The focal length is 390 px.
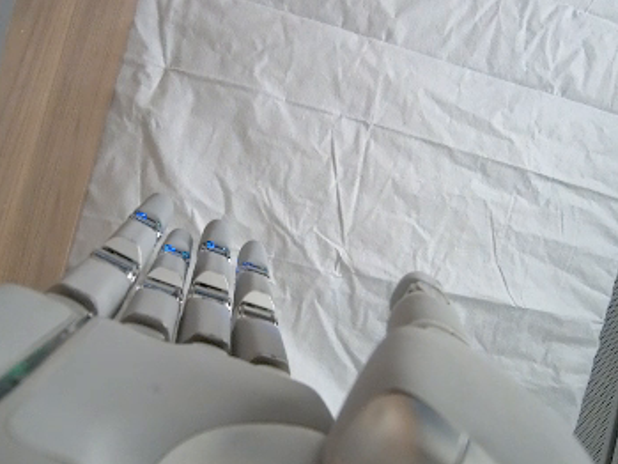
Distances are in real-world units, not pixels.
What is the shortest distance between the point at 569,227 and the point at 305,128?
1.488 feet

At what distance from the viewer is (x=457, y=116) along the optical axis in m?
0.626

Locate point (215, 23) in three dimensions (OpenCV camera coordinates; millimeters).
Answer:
(-132, -262, 537)

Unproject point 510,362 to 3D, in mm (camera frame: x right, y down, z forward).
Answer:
(320, 196, 666)

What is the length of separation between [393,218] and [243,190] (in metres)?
0.227

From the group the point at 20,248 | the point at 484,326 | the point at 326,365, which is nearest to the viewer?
the point at 20,248

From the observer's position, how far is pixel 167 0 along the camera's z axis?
0.525m

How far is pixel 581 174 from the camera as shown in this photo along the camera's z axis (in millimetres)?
682

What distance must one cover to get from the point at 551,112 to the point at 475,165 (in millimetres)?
150

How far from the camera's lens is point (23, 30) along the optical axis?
0.917 feet

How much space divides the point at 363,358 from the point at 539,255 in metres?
0.322

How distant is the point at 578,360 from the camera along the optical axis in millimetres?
692

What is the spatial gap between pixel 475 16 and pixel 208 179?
1.501 feet

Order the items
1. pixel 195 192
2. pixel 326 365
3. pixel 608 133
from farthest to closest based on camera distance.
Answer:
pixel 608 133
pixel 326 365
pixel 195 192

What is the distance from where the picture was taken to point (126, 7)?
0.477 m

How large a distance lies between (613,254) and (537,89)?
0.926ft

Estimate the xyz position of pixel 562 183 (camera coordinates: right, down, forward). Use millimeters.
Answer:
(394, -69, 674)

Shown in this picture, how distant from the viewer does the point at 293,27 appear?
1.844ft

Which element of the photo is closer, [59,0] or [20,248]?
[59,0]

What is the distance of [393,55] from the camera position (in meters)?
0.599

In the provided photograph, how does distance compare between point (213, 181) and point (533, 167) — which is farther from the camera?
point (533, 167)

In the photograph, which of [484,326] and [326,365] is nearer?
[326,365]

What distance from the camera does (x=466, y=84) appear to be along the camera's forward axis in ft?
2.064
